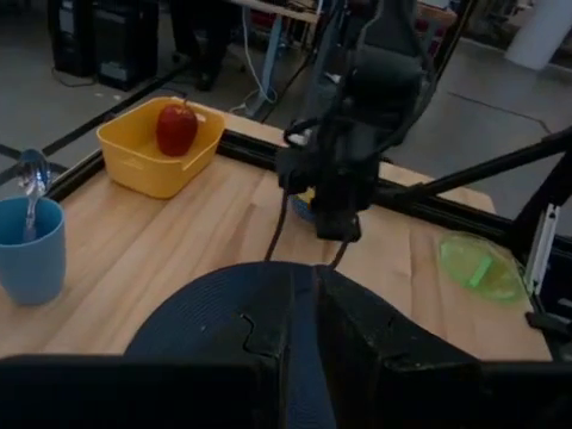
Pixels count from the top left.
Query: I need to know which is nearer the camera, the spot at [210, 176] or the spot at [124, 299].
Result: The spot at [124, 299].
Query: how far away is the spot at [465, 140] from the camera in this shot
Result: Roughly 3609mm.
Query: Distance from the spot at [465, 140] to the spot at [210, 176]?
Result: Roughly 3479mm.
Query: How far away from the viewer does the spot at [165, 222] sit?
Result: Roughly 567mm.
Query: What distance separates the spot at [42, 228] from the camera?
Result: Roughly 404mm.
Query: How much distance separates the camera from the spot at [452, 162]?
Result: Roughly 3166mm.
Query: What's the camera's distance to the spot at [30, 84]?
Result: Roughly 2646mm.
